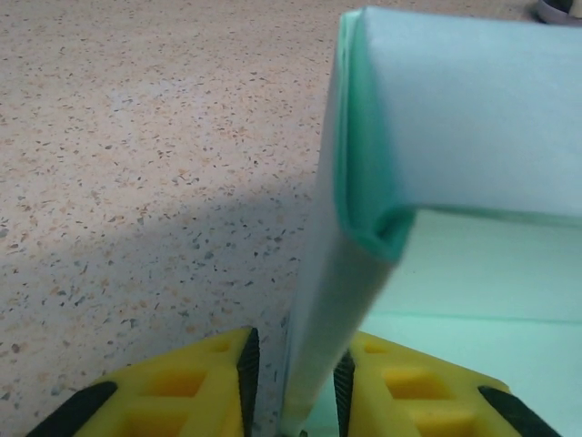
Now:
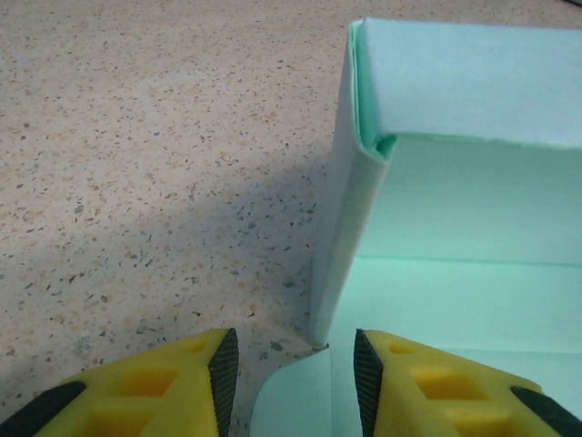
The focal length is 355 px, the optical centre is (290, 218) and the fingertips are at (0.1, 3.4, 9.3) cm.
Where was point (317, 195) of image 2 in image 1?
[287, 220]
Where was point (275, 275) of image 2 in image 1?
[232, 316]
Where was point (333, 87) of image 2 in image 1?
[309, 102]
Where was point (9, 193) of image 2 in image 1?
out of view
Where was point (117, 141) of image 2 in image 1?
[61, 154]
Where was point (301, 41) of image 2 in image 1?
[277, 54]
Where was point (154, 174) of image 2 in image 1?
[99, 193]
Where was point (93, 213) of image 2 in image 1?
[18, 239]
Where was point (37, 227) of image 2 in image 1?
out of view
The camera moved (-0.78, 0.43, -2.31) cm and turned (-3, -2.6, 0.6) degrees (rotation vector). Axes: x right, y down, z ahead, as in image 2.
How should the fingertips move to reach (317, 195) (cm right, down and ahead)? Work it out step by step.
Same point in image 1: (287, 220)
Lens distortion: small
With the camera's turn undone = (287, 220) rotated by (3, 2.6, -0.6) degrees = (303, 201)
Parallax in x = 303 − 317 = -14 px
Pixels from centre = 303 − 290 = 13 px
Depth = (focal length × move right − pixels from centre × move ahead) / parallax = (355 × (-0.78) − 13 × (-2.31)) / (-14) = (-276.9 − (-30.03)) / (-14) = -246.87 / (-14) = 17.6 cm
Right of the camera = (x − centre x) × depth / focal length = (317 − 290) × 17.6 / 355 = 1.3 cm
Down from the camera = (y − centre y) × depth / focal length = (195 − 218) × 17.6 / 355 = -1.1 cm
From the fingertips = (right, down, depth) − fingertips = (1.3, -1.1, 17.6) − (0.1, 3.4, 9.3) = (1.2, -4.5, 8.3) cm
Between the fingers? no
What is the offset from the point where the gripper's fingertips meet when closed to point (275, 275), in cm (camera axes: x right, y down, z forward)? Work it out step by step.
Same point in image 1: (232, 316)
Lens distortion: small
With the camera's turn undone = (232, 316) rotated by (3, 2.6, -0.6) degrees = (250, 296)
Parallax in x = 250 − 275 = -25 px
Pixels from centre = 250 − 290 = -40 px
Depth = (focal length × move right − pixels from centre × move ahead) / parallax = (355 × (-0.78) − (-40) × (-2.31)) / (-25) = (-276.9 − 92.4) / (-25) = -369.3 / (-25) = 14.8 cm
Right of the camera = (x − centre x) × depth / focal length = (275 − 290) × 14.8 / 355 = -0.6 cm
Down from the camera = (y − centre y) × depth / focal length = (275 − 218) × 14.8 / 355 = 2.4 cm
From the fingertips = (right, down, depth) − fingertips = (-0.6, 2.4, 14.8) − (0.1, 3.4, 9.3) = (-0.7, -1.0, 5.5) cm
Between the fingers? no
